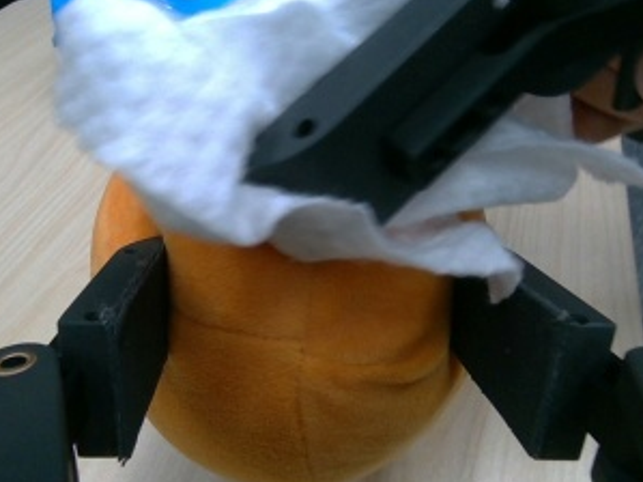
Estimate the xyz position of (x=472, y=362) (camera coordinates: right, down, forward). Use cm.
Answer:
(2.8, 2.3, 9.1)

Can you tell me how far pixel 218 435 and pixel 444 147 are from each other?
64 mm

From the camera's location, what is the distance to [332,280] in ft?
0.26

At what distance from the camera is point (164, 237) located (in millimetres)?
86

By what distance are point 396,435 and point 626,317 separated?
159mm

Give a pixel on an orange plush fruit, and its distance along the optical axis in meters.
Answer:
(297, 375), 0.082 meters

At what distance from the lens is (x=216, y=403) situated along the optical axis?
0.08 m

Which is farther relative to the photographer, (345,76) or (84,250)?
(84,250)

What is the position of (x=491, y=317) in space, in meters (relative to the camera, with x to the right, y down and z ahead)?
(0.029, 0.013, 0.085)

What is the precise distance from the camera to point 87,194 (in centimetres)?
26.8

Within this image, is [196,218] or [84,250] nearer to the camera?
[196,218]

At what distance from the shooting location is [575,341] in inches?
2.76

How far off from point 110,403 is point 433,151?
0.06 m

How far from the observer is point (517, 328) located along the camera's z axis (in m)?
0.08

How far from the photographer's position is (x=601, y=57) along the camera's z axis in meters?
0.07

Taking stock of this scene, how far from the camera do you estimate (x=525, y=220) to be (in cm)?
24.0

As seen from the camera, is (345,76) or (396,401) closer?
(345,76)

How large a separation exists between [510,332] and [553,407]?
0.49 inches

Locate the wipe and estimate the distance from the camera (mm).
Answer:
[179,108], 50 mm
